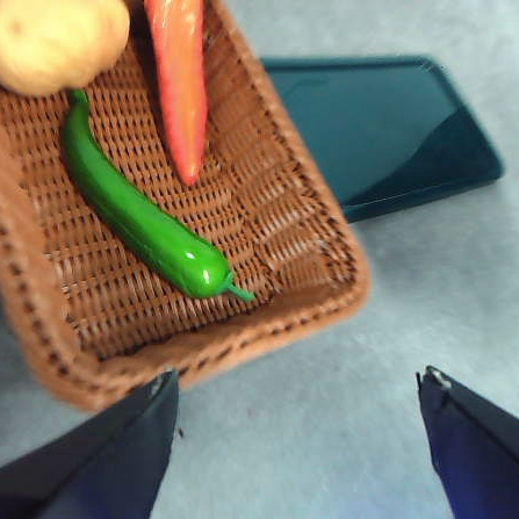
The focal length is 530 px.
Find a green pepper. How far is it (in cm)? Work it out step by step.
Location: (143, 222)
Opposite edges: (63, 122), (213, 296)
Apparent size = √((213 − 63)² + (296 − 122)²) = 230 px
Actual size ≈ 14.0 cm
Distance from the camera = focal length × actual size ÷ apparent size = 530 × 14.0 ÷ 230 = 32.3 cm
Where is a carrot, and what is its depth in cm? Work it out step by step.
Location: (182, 81)
Opposite edges: (159, 93), (205, 91)
Apparent size = √((205 − 159)² + (93 − 91)²) = 46 px
Actual size ≈ 3.0 cm
Distance from the camera = focal length × actual size ÷ apparent size = 530 × 3.0 ÷ 46 = 34.6 cm
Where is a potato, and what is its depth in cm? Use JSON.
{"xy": [50, 40], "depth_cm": 29.6}
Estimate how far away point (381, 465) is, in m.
0.345
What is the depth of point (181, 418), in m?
0.299
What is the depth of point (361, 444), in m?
0.346
